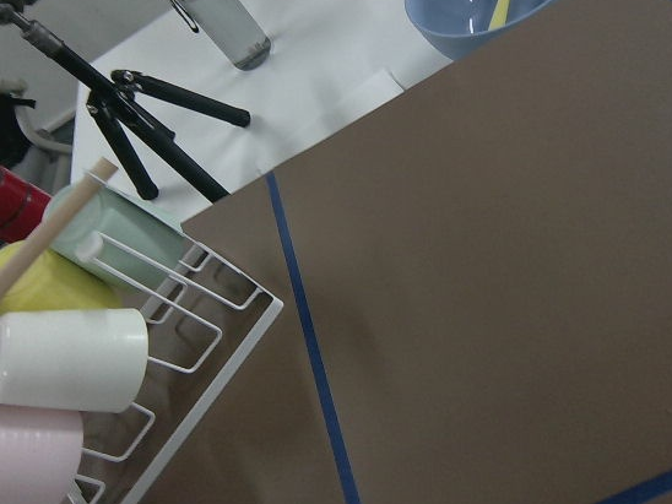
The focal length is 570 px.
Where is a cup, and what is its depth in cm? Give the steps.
Location: (75, 361)
Endpoints: (74, 310), (74, 410)
Size in the image = 410 - 310 = 100 px
Physical size ~ 6.6 cm
Depth = focal length * physical size / size in the image = 570 * 6.6 / 100 = 37.6 cm
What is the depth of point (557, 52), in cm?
49.7
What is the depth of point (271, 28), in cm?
88.0
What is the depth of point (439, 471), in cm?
37.0
